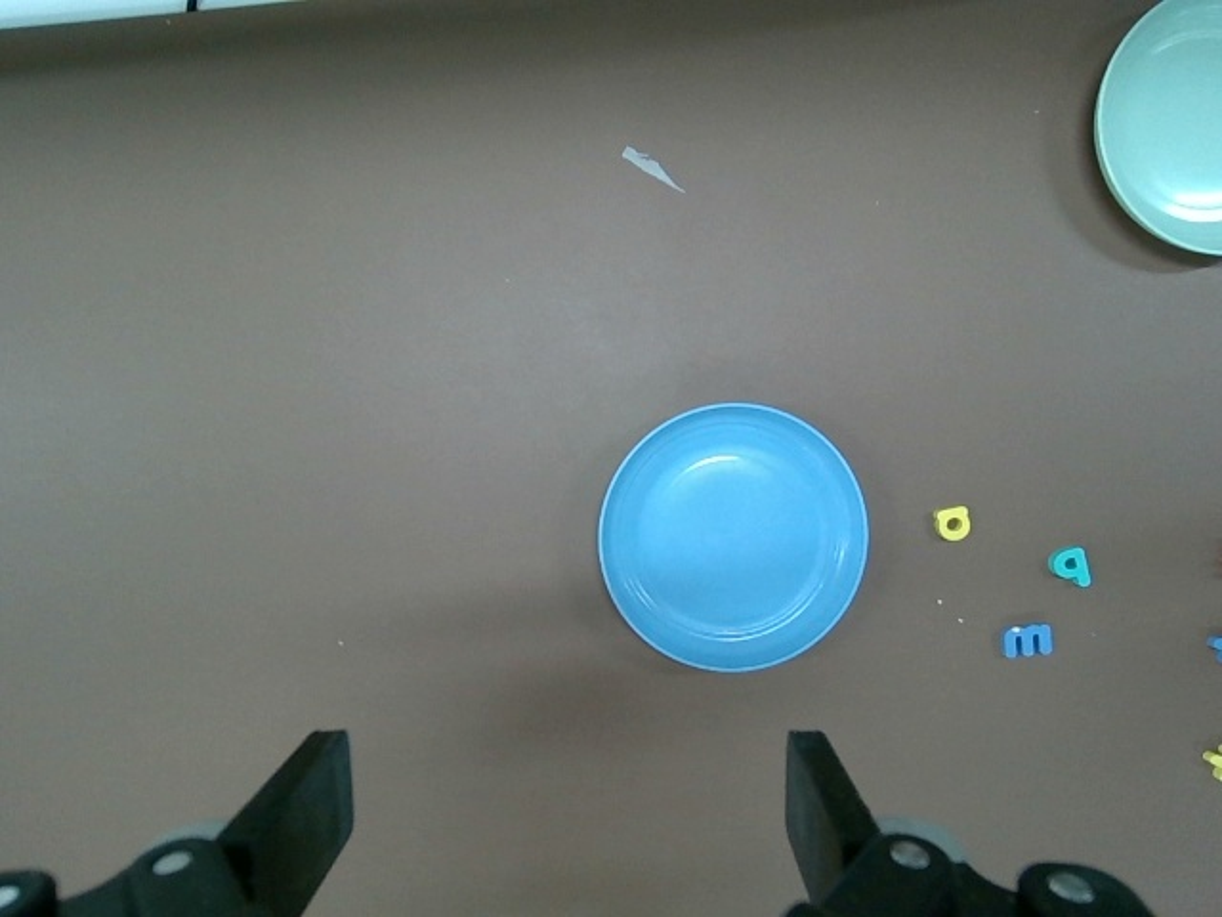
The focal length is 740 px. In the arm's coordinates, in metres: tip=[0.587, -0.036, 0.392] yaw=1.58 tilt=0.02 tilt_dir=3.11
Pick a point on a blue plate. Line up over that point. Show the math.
Blue plate: pixel (732, 526)
Where the gripper would land: (603, 518)
Offset right in the picture ≈ 0.097 m
Offset up in the picture ≈ -0.010 m
Picture right, in the arm's axes = (cos(yaw), sin(yaw)) = (cos(1.58), sin(1.58)) = (-0.009, 1.000)
Picture up, in the arm's axes = (-sin(yaw), cos(yaw)) = (-1.000, -0.009)
Move = offset right * picture right + offset up * picture up = 0.097 * (-0.009, 1.000) + (-0.010) * (-1.000, -0.009) = (0.009, 0.097) m
Target = tip + move = (0.587, -0.036) + (0.009, 0.097) = (0.596, 0.061) m
Distance to move = sqrt(0.009^2 + 0.097^2) = 0.097 m
Lined up already (within 0.02 m)? 0.097 >= 0.02, so no
